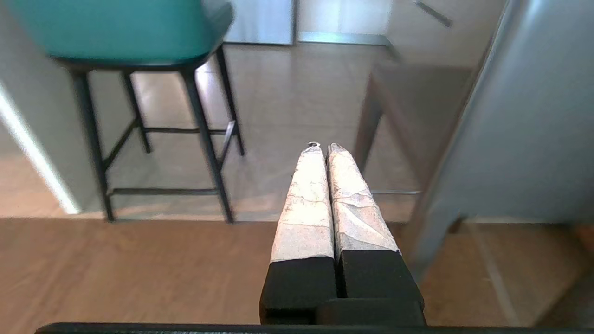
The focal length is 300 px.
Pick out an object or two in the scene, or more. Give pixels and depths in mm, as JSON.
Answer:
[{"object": "grey stool", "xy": [519, 138], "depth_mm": 302}, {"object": "teal stool", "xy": [115, 27], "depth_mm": 601}]

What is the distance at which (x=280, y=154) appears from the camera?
1343 mm

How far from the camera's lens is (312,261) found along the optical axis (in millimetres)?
74

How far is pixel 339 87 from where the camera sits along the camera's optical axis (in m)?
1.865

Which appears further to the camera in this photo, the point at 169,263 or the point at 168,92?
the point at 168,92

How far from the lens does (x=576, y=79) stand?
261mm

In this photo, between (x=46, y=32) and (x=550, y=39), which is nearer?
(x=550, y=39)

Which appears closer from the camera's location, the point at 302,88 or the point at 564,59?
the point at 564,59

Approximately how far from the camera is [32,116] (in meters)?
0.814

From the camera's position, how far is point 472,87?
292mm

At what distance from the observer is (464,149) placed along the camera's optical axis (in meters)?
0.315

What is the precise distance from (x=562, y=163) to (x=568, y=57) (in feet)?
0.415

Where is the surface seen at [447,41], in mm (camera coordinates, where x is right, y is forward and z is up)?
(732, 1485, 640)

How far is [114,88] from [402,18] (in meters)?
1.831

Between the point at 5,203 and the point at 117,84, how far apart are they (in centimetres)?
57.6

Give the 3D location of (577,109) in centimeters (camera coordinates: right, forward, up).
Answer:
(25.8, 27.8, 5.7)

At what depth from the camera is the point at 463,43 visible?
4.404 feet

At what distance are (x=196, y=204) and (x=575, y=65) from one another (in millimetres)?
1051
